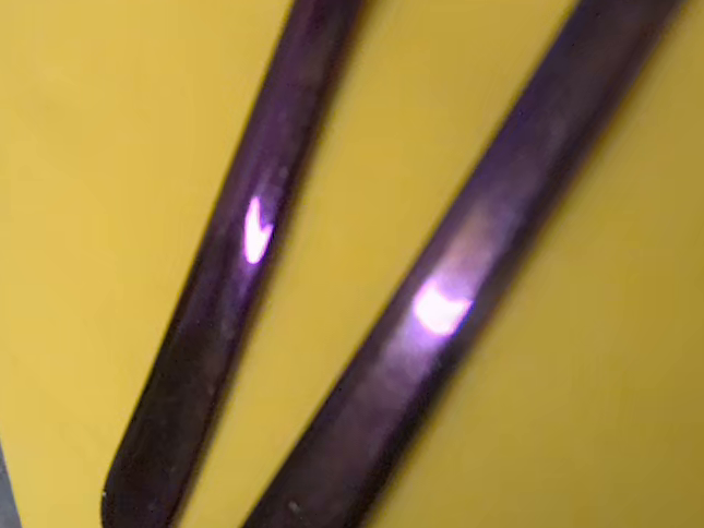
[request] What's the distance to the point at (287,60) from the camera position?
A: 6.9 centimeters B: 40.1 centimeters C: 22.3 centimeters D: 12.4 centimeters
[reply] A: 6.9 centimeters
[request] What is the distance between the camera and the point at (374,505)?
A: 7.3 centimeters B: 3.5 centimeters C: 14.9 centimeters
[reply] A: 7.3 centimeters
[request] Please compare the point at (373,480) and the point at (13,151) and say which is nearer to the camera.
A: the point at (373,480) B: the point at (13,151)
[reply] A: the point at (373,480)
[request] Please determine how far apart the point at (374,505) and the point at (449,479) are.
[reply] 0.8 centimeters.
